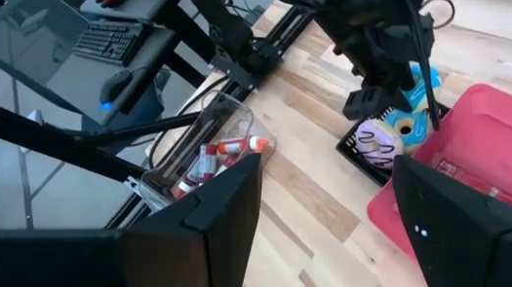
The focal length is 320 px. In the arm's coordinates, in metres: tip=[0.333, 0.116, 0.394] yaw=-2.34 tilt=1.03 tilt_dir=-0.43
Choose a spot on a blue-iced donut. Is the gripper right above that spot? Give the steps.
Blue-iced donut: pixel (414, 95)
Going straight down, the gripper lands at: (460, 281)
Gap right in the image ≈ 0.009 m (measured parallel to the ground, though from here the point appears left of the landing spot)
Gap up in the image ≈ 0.234 m
Image right, in the arm's axes = (cos(yaw), sin(yaw)) = (cos(-2.34), sin(-2.34)) = (-0.696, -0.718)
Image up, in the arm's axes = (-sin(yaw), cos(yaw)) = (0.718, -0.696)
Move = gap right × image right + gap up × image up = 0.009 × (-0.696, -0.718) + 0.234 × (0.718, -0.696) = (0.162, -0.169) m
Target = tip + move = (0.333, 0.116) + (0.162, -0.169) = (0.495, -0.053) m
Length of the move = √(0.162² + (-0.169)²) = 0.234 m
Lined up (within 0.02 m)? 0.234 ≥ 0.02, so no
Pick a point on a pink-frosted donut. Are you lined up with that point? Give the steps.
Pink-frosted donut: pixel (385, 142)
Going straight down, the gripper lands at: (460, 281)
Gap right in the image ≈ -0.050 m
Gap up in the image ≈ 0.183 m
Image right, in the arm's axes = (cos(yaw), sin(yaw)) = (cos(-2.34), sin(-2.34)) = (-0.696, -0.718)
Image up, in the arm's axes = (-sin(yaw), cos(yaw)) = (0.718, -0.696)
Move = gap right × image right + gap up × image up = -0.050 × (-0.696, -0.718) + 0.183 × (0.718, -0.696) = (0.166, -0.091) m
Target = tip + move = (0.333, 0.116) + (0.166, -0.091) = (0.499, 0.025) m
Length of the move = √(0.166² + (-0.091)²) = 0.189 m
Lined up (within 0.02 m)? 0.189 ≥ 0.02, so no
